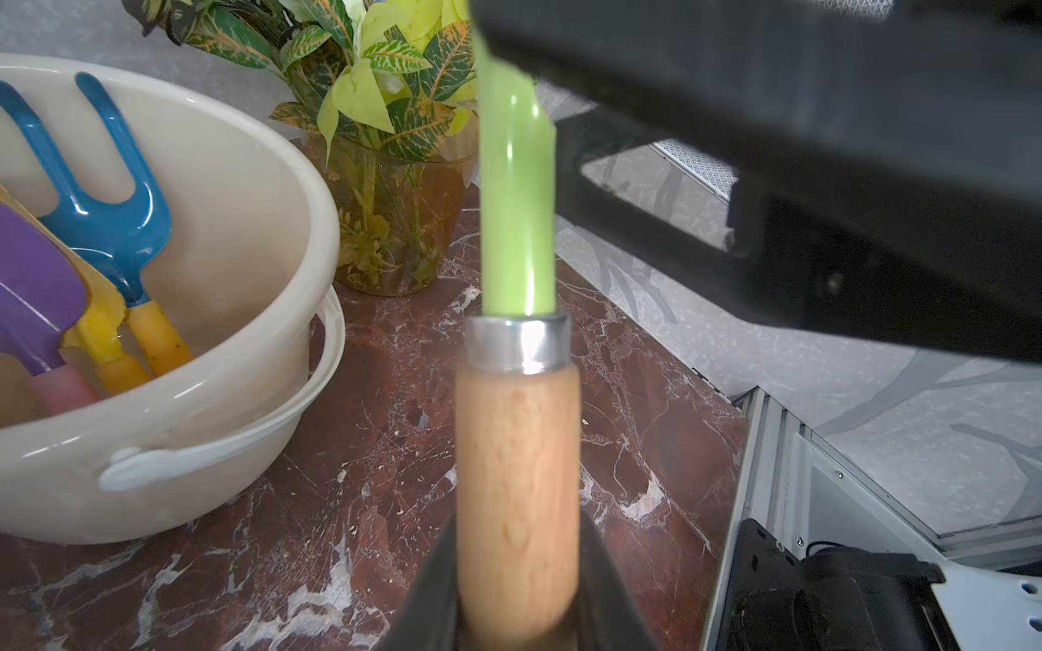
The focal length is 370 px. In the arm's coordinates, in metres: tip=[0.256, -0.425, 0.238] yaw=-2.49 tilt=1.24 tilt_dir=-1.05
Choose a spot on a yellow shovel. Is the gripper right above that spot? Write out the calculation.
Yellow shovel: at (92, 335)
Going straight down, the gripper lands at: (405, 625)
Gap right in the picture ≈ -0.209 m
Gap up in the picture ≈ 0.107 m
Picture right, in the arm's axes = (cos(yaw), sin(yaw)) = (cos(-2.49), sin(-2.49)) = (-0.795, -0.606)
Picture up, in the arm's axes = (-sin(yaw), cos(yaw)) = (0.606, -0.795)
Move = gap right × picture right + gap up × picture up = -0.209 × (-0.795, -0.606) + 0.107 × (0.606, -0.795) = (0.231, 0.042) m
New position = tip + move = (0.256, -0.425) + (0.231, 0.042) = (0.487, -0.383) m
Distance to move = √(0.231² + 0.042²) = 0.235 m
Lined up (within 0.02 m)? 0.235 ≥ 0.02, so no
